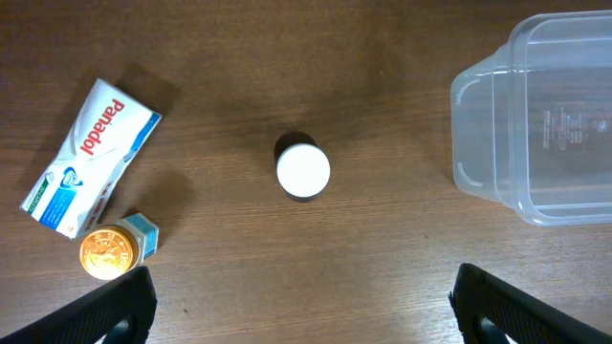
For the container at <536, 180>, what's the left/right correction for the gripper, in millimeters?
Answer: Right: 223 mm
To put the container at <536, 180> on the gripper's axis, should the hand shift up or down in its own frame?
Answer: Down
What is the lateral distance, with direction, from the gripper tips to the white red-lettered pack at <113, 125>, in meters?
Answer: Left: 0.153 m
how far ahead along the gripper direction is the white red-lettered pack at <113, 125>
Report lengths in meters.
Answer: 0.164 m
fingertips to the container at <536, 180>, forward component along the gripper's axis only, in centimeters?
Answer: 19.5 cm
